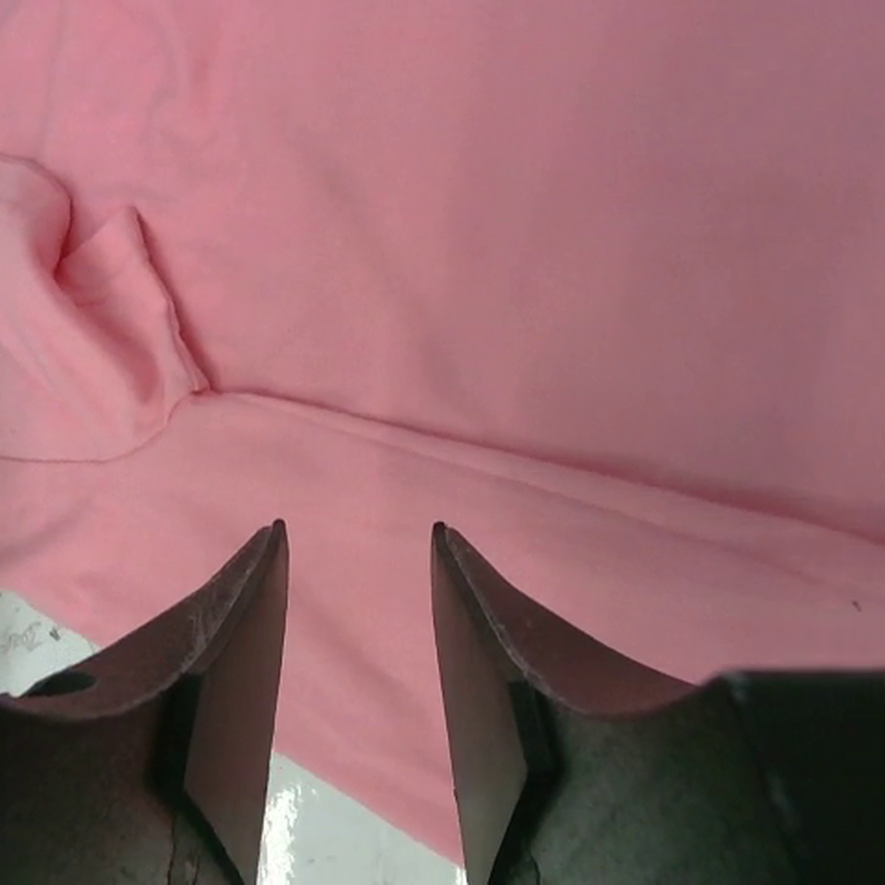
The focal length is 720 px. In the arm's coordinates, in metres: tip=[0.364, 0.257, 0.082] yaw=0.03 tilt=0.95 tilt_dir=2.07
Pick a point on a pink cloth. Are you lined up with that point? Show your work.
Pink cloth: at (578, 281)
Going straight down, the gripper lands at: (485, 505)
Offset right in the image ≈ 0.027 m
Offset up in the image ≈ 0.059 m
Image right, in the arm's axes = (cos(yaw), sin(yaw)) = (cos(0.03), sin(0.03)) = (1.000, 0.030)
Image up, in the arm's axes = (-sin(yaw), cos(yaw)) = (-0.030, 1.000)
Move = offset right × image right + offset up × image up = 0.027 × (1.000, 0.030) + 0.059 × (-0.030, 1.000) = (0.025, 0.060) m
New position = tip + move = (0.364, 0.257) + (0.025, 0.060) = (0.389, 0.317) m
Distance to move = √(0.025² + 0.060²) = 0.065 m
Lined up (within 0.02 m)? 0.065 ≥ 0.02, so no
